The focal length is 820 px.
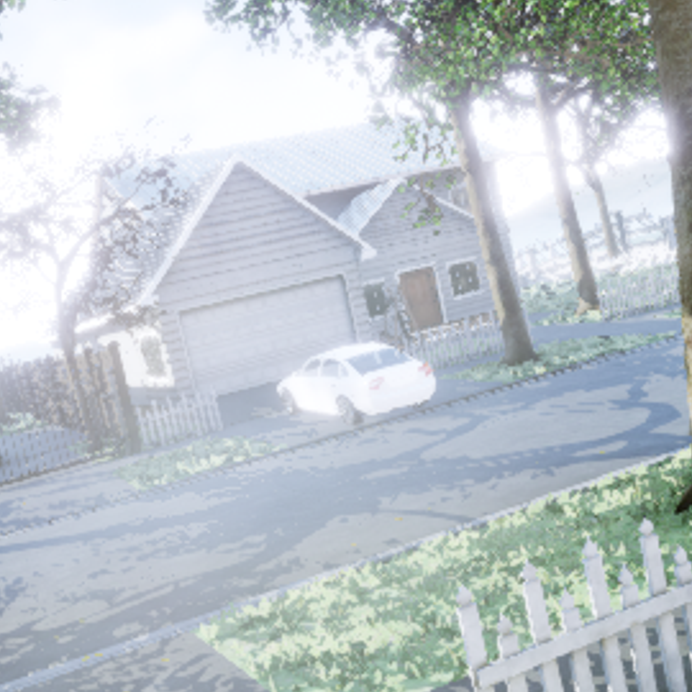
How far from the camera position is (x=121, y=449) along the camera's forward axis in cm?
1895

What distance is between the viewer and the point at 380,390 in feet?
54.0

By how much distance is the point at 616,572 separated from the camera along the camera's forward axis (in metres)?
7.11

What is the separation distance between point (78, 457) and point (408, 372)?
27.7ft

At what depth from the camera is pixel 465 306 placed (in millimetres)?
31721

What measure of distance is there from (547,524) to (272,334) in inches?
575

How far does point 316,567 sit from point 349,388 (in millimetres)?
8181

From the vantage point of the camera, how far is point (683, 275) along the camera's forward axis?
855 cm

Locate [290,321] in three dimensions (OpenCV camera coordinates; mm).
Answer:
(-1669, -619, 22850)

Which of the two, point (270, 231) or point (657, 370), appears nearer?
point (657, 370)

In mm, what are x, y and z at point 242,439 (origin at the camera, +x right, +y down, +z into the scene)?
(-2345, 2073, 17723)

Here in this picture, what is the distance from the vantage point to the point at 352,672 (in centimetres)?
587

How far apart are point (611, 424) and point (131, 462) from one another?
959 cm

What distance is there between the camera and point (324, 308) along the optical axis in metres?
23.4

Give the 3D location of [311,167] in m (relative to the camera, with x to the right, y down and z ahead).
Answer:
(-1.66, -7.04, 33.72)

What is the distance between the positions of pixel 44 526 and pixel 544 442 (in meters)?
8.10

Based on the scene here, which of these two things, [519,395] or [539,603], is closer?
[539,603]

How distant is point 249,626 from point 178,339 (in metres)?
14.4

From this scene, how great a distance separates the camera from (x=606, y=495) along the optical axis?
29.5ft

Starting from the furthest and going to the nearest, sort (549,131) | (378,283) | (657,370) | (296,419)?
1. (378,283)
2. (549,131)
3. (296,419)
4. (657,370)

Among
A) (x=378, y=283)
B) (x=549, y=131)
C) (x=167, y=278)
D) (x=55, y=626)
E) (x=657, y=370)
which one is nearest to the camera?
(x=55, y=626)

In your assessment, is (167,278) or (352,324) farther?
(352,324)

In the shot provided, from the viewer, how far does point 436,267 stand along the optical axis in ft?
102
